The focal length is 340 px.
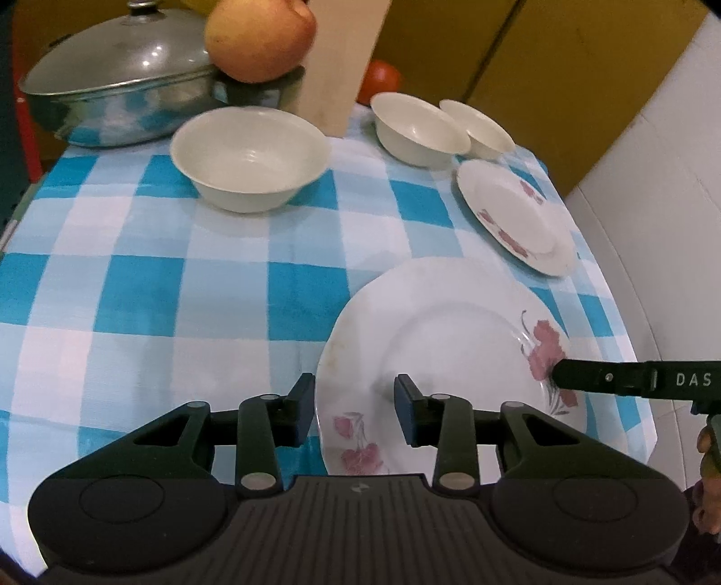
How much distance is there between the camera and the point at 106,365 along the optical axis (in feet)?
0.48

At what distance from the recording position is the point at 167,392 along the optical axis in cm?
15.5

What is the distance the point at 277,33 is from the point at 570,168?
661 millimetres

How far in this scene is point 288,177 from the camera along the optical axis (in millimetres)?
249

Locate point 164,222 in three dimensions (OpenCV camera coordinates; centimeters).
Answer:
(-13.8, -5.7, 20.5)

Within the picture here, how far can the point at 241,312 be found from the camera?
19.4cm

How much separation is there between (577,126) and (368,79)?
42.6 cm

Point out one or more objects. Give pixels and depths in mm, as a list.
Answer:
- blue checked tablecloth (180, 279): 189 mm
- lidded steel pan (117, 76): 234 mm
- apple (259, 33): 154 mm

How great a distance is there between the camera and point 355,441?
5.64 inches

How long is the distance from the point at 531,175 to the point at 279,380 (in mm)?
492

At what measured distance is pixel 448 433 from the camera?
0.262 feet

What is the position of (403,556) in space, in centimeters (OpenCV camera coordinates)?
(0.7, 3.9, 4.0)

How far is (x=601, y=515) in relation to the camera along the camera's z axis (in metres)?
0.04

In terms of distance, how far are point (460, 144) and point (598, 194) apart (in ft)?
1.59

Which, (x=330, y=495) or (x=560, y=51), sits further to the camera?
(x=560, y=51)

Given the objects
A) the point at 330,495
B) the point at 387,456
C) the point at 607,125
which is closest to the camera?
the point at 330,495

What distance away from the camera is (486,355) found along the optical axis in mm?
188

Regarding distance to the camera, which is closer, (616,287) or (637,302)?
(637,302)
